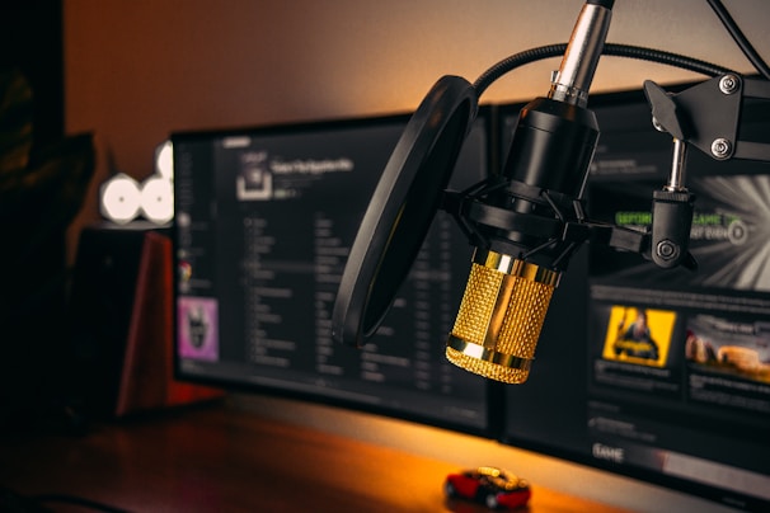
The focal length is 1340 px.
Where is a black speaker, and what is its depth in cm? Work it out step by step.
Location: (125, 321)
Edges: (114, 225), (130, 413)
Span in the image = √((130 − 114)² + (413 − 225)²) = 189 px
True span ≈ 22.4 cm
Distance = focal length × true span / span in the image = 1340 × 22.4 / 189 = 158.8 cm
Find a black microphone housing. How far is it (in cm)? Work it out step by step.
Location: (544, 175)
Edges: (521, 257), (566, 103)
Span in the image = √((566 − 521)² + (257 − 103)²) = 160 px
True span ≈ 9.2 cm
Distance = focal length × true span / span in the image = 1340 × 9.2 / 160 = 77.0 cm
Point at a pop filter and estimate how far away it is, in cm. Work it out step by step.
Location: (403, 210)
Edges: (342, 342), (461, 78)
Span in the image = √((461 − 342)² + (342 − 78)²) = 290 px
True span ≈ 16.7 cm
Distance = focal length × true span / span in the image = 1340 × 16.7 / 290 = 77.2 cm
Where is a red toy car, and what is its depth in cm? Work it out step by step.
Location: (488, 488)
Edges: (445, 481), (531, 493)
Span in the image = √((531 − 445)² + (493 − 481)²) = 87 px
True span ≈ 8.0 cm
Distance = focal length × true span / span in the image = 1340 × 8.0 / 87 = 123.2 cm
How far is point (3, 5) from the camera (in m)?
1.93
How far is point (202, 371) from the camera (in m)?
1.53
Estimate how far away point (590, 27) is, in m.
0.77
